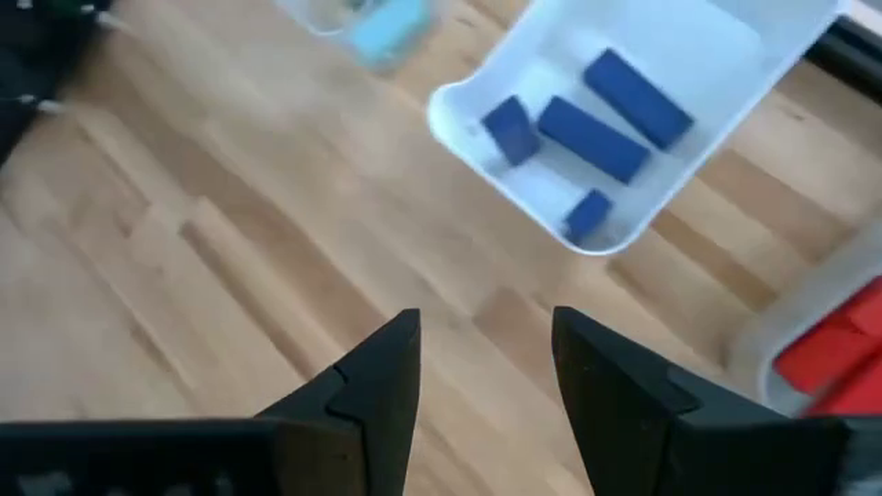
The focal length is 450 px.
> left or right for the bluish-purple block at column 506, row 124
right
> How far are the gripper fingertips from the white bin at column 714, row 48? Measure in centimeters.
29.0 centimeters
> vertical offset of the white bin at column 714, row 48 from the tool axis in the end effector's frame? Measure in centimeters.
7.7 centimeters up
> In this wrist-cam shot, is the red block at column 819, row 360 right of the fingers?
yes
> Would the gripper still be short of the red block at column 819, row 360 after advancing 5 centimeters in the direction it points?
yes
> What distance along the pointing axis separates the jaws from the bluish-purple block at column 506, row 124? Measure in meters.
0.164 meters
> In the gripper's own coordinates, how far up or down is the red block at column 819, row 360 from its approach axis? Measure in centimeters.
9.5 centimeters down
